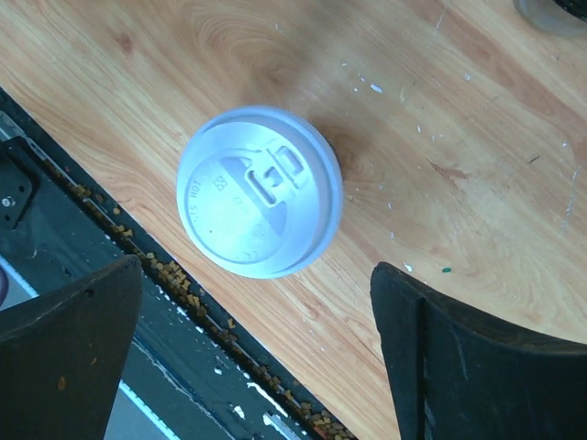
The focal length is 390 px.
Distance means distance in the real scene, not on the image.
A straight line from pixel (249, 189) to pixel (420, 38) would be 0.150m long.
The image puts pixel (489, 276) at a depth of 0.271m.
Pixel (30, 144) appears at a camera distance of 0.363m.
The z-distance from the camera to pixel (420, 38) is 0.247m.
Pixel (443, 168) is at a depth of 0.262m.
The camera sees pixel (323, 45) at a depth of 0.263m.
In camera coordinates, pixel (542, 278) has a depth of 0.263m.
